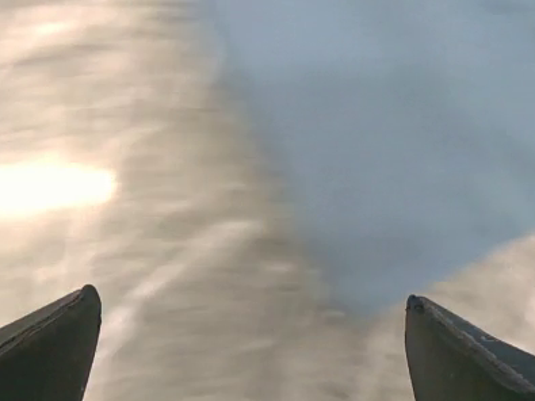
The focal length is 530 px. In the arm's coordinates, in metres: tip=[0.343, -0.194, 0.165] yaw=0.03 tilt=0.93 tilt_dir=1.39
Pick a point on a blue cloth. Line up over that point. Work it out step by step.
Blue cloth: at (434, 117)
Spot straight below the gripper: (189, 278)
Error right in the picture ≈ 0.147 m
Error up in the picture ≈ 0.100 m
Picture right, in the arm's axes = (cos(yaw), sin(yaw)) = (cos(0.03), sin(0.03)) = (1.000, 0.030)
Picture up, in the arm's axes = (-sin(yaw), cos(yaw)) = (-0.030, 1.000)
Move = error right × picture right + error up × picture up = 0.147 × (1.000, 0.030) + 0.100 × (-0.030, 1.000) = (0.144, 0.104) m
Goal = tip + move = (0.343, -0.194) + (0.144, 0.104) = (0.487, -0.090) m
Length of the move = √(0.144² + 0.104²) = 0.178 m
Lined up before the move (within 0.02 m)? 0.178 ≥ 0.02, so no
